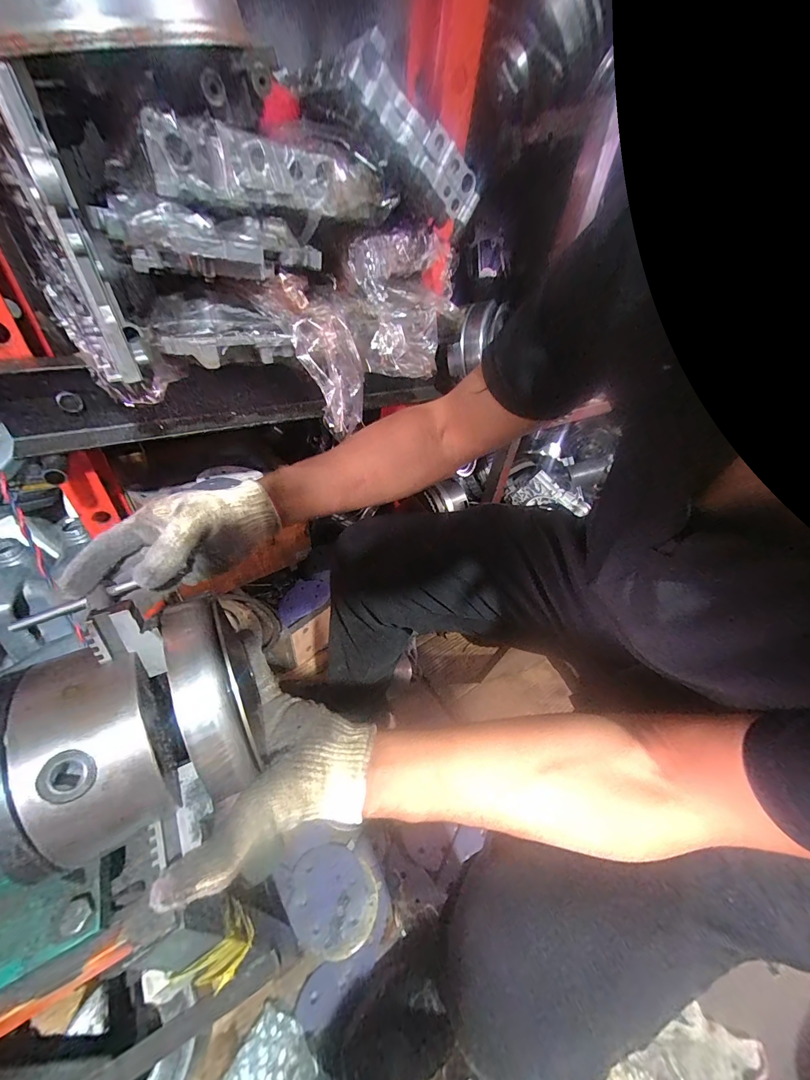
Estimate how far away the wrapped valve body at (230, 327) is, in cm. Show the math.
Edge pixels: (149, 320), (294, 354)
Real size ≈ 16.3 cm
Apparent size = √((294 − 149)² + (354 − 320)²) = 149 px
Focal length ≈ 380 px
Distance from the camera = focal length × real size / apparent size = 380 × 16.3 / 149 = 41.6 cm
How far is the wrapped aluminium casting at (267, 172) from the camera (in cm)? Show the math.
Edge pixels: (145, 151), (398, 199)
Real size ≈ 26.7 cm
Apparent size = √((398 − 145)² + (199 − 151)²) = 258 px
Distance from the camera = focal length × real size / apparent size = 380 × 26.7 / 258 = 39.3 cm
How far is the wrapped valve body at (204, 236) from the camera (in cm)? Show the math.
Edge pixels: (95, 229), (316, 248)
Real size ≈ 22.5 cm
Apparent size = √((316 − 95)² + (248 − 229)²) = 222 px
Distance from the camera = focal length × real size / apparent size = 380 × 22.5 / 222 = 38.5 cm
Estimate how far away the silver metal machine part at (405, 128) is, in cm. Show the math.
Edge pixels: (354, 55), (468, 221)
Real size ≈ 21.8 cm
Apparent size = √((468 − 354)² + (221 − 55)²) = 201 px
Distance from the camera = focal length × real size / apparent size = 380 × 21.8 / 201 = 41.2 cm
